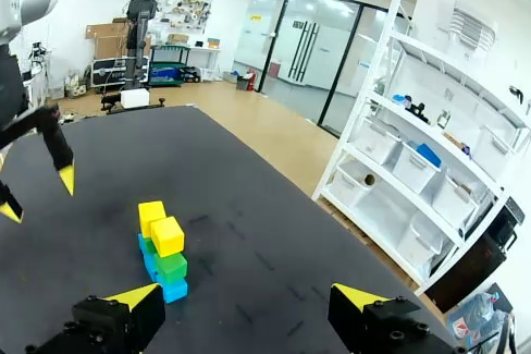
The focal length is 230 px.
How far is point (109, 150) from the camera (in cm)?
46.1
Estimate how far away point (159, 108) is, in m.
0.708
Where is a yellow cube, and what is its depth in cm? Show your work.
Position in the image: (167, 233)
Edge pixels: (161, 218), (173, 253)
Apparent span = sqrt((173 - 161)^2 + (253 - 218)^2) = 37 px
True span ≈ 4.1 cm
Distance = focal length * true span / apparent span = 230 * 4.1 / 37 = 25.5 cm
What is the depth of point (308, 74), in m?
3.125
